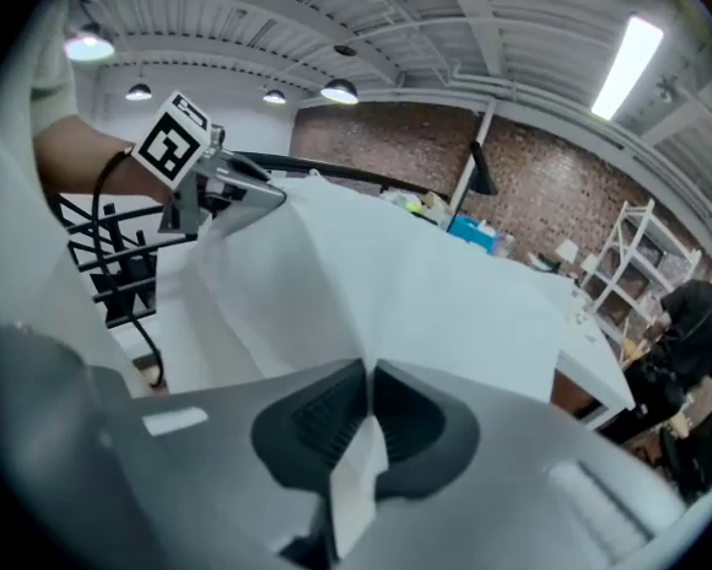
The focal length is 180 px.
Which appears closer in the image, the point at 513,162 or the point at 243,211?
the point at 243,211

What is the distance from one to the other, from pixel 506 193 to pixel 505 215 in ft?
1.003

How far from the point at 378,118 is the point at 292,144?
3593 millimetres

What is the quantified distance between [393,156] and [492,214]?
79.29 inches

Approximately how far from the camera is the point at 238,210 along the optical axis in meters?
0.207

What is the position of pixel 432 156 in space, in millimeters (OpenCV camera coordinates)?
(1206, -2045, 2404)

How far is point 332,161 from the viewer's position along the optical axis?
13.000ft

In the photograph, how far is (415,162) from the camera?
263.0cm

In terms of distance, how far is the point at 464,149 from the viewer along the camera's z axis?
2035mm

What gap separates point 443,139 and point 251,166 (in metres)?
3.219

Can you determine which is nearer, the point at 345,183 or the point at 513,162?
the point at 513,162

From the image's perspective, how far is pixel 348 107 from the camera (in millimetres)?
3167

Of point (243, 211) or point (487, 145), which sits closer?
point (243, 211)

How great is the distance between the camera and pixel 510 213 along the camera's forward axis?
6.210 feet

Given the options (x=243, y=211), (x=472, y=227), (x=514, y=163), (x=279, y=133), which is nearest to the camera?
(x=243, y=211)

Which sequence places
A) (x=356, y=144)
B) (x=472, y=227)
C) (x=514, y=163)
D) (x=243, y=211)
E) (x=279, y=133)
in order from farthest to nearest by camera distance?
1. (x=279, y=133)
2. (x=356, y=144)
3. (x=514, y=163)
4. (x=472, y=227)
5. (x=243, y=211)

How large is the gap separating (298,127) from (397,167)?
13.664ft

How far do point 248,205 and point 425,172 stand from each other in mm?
3197

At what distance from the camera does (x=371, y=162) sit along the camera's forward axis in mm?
3228

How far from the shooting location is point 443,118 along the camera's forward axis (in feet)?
6.701

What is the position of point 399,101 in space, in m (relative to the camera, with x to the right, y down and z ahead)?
(0.736, -3.323, 2.384)

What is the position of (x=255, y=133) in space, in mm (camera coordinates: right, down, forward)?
(-3044, -4362, 4098)

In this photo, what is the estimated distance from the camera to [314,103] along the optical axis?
12.237 feet
